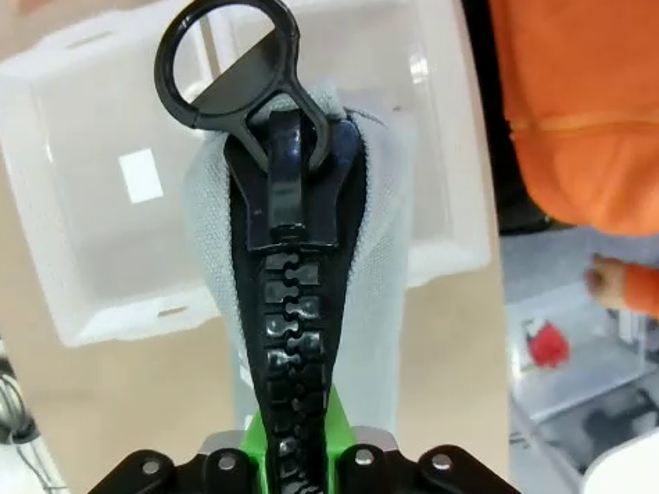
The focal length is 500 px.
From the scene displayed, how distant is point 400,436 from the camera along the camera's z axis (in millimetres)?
585

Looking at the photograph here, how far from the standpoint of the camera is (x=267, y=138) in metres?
0.109

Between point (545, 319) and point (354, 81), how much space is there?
1.355 metres

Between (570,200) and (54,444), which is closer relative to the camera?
(570,200)

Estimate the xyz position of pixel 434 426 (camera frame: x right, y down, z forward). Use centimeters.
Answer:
(13.2, 22.1, 58.7)

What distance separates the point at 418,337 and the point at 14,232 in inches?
18.62

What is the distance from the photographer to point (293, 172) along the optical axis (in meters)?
0.104

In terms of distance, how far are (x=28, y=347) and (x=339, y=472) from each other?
0.556m

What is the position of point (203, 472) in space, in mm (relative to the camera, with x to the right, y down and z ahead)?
(-27, 48, 98)

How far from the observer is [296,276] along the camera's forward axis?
104 millimetres

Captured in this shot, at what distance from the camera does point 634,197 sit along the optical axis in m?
0.413

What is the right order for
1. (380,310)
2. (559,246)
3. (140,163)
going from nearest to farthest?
1. (380,310)
2. (140,163)
3. (559,246)

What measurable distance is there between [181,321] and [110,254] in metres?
0.124

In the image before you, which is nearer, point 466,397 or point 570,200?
point 570,200

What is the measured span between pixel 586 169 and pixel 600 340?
1439 millimetres

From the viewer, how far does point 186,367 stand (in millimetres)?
540

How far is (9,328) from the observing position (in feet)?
1.673

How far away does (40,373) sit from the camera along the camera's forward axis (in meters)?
0.526

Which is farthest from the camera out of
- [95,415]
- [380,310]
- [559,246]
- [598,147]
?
[559,246]

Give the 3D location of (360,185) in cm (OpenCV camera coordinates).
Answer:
(0.7, -1.4, 11.3)

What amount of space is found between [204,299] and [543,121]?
383 mm

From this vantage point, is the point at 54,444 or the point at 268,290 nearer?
the point at 268,290

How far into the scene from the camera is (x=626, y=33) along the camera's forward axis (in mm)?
352
